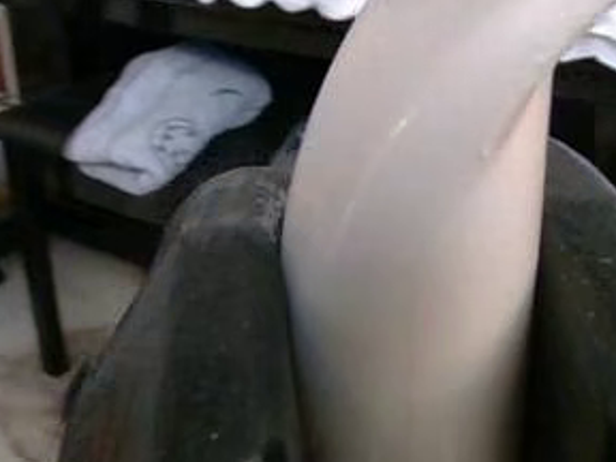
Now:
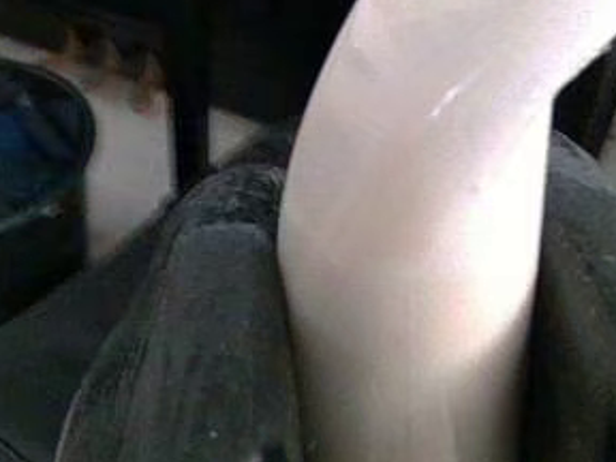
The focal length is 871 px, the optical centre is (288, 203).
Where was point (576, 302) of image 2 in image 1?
on the gripper
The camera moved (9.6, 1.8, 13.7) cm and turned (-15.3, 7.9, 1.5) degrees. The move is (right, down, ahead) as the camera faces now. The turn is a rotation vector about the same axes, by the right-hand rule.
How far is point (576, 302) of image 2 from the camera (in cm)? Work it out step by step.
Same point in image 1: it moves with the camera, so can't triangulate
Depth by eye ≈ 6.4 cm
